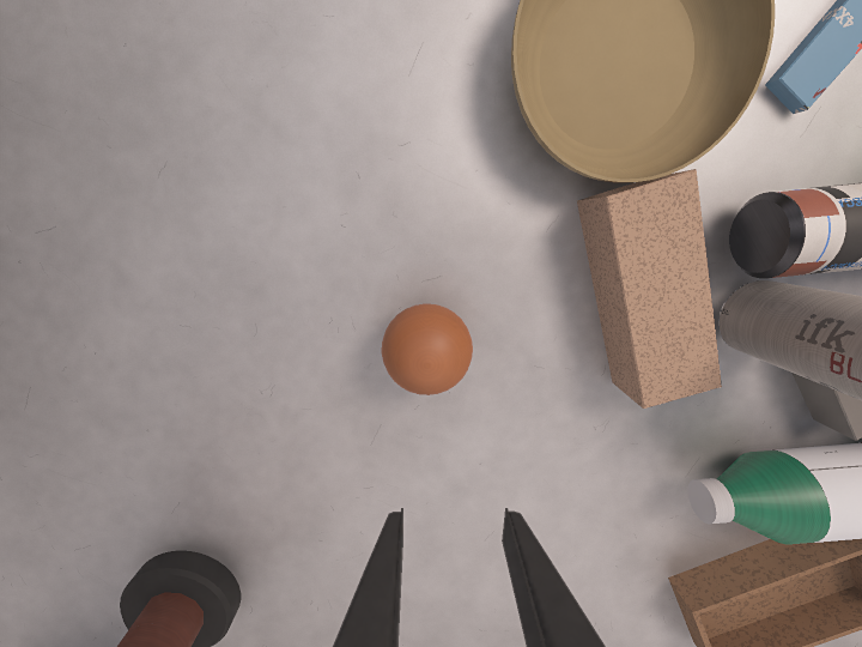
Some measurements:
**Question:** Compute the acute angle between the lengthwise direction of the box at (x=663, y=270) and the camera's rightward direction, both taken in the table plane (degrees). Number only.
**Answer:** 73

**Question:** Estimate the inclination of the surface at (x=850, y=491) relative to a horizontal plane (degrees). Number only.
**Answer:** 39

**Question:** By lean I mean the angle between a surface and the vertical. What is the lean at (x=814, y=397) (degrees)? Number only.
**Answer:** 0

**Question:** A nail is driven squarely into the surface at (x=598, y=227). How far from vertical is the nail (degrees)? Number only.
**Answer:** 90

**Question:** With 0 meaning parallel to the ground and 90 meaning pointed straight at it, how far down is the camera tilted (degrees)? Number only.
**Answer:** 75

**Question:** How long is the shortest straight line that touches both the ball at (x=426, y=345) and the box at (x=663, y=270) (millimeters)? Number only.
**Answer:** 94

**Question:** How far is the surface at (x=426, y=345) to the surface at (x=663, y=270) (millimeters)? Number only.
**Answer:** 147

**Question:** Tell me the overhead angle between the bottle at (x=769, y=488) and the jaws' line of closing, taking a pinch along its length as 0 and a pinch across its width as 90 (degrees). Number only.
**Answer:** 6

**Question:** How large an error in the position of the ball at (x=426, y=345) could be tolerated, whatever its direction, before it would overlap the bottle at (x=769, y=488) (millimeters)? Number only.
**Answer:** 198

